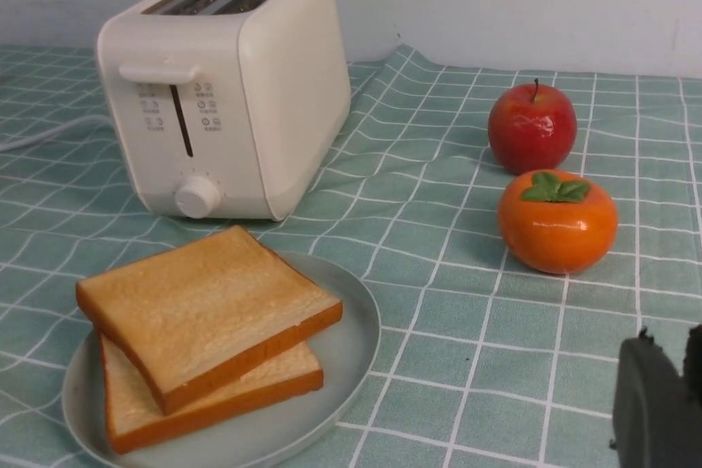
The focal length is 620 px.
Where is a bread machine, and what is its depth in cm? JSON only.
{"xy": [229, 93], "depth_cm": 44.1}
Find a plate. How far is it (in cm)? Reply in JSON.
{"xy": [346, 359], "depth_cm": 38.5}
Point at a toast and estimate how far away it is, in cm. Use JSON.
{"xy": [206, 305], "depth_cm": 38.0}
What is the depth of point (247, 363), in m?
0.353
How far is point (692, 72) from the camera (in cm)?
66.9
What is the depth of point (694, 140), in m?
0.583
